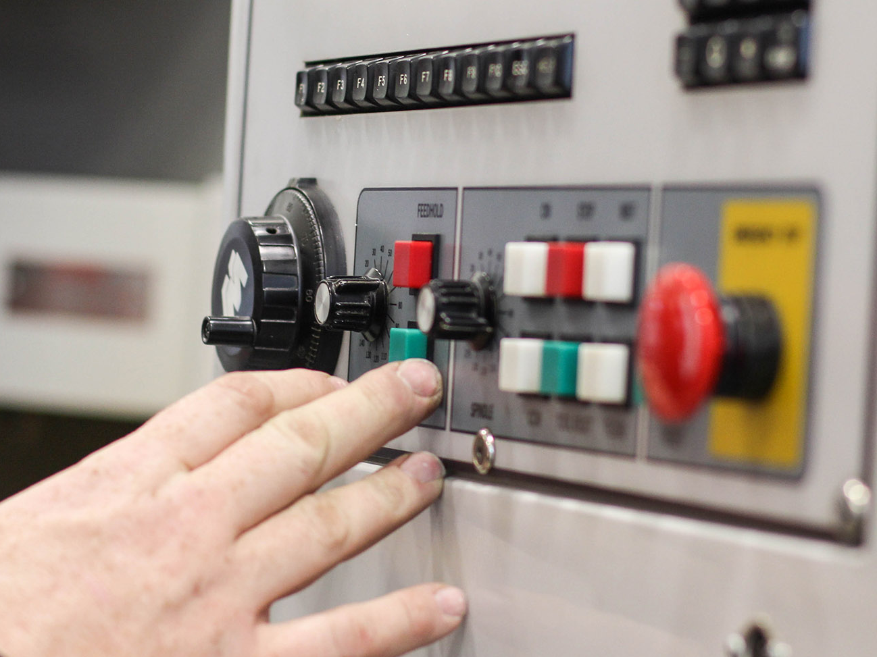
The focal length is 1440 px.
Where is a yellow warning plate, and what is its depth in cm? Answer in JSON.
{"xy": [788, 285], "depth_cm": 46.7}
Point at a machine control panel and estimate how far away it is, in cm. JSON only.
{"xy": [554, 316], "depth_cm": 52.2}
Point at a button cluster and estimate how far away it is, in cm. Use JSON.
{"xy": [440, 77], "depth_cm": 56.4}
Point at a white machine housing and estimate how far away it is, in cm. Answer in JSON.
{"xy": [62, 302], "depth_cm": 159.7}
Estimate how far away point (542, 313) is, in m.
0.526
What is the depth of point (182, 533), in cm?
52.6
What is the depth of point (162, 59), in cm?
182.9
